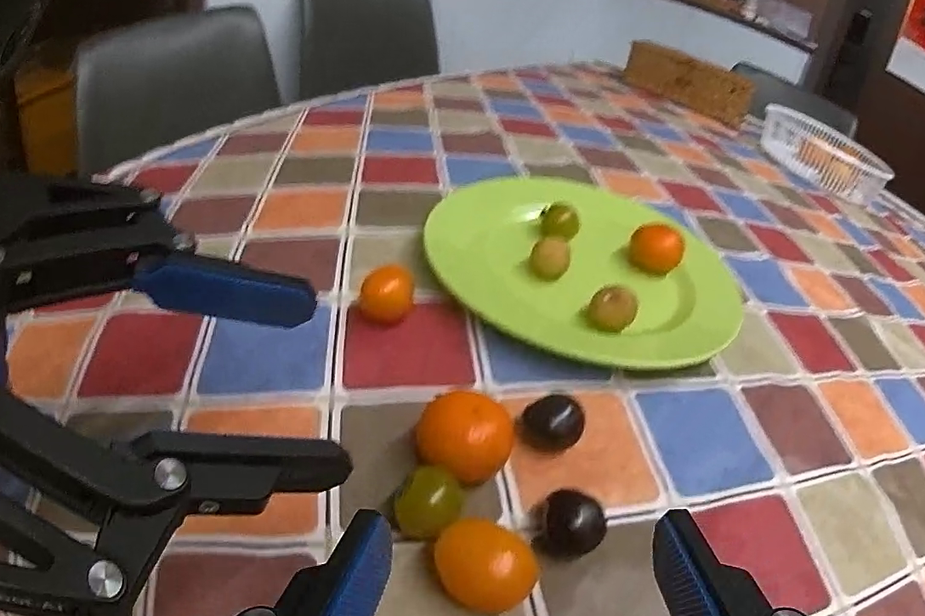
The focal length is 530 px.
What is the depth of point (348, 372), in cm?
25.3
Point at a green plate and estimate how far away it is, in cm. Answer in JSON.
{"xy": [483, 229], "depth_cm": 35.6}
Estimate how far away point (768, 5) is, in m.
1.523
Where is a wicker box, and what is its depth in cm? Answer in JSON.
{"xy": [658, 69], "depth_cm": 86.5}
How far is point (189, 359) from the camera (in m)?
0.236
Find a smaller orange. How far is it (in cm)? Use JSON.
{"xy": [483, 563], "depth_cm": 17.1}
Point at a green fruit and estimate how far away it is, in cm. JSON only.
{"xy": [427, 502], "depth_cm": 18.6}
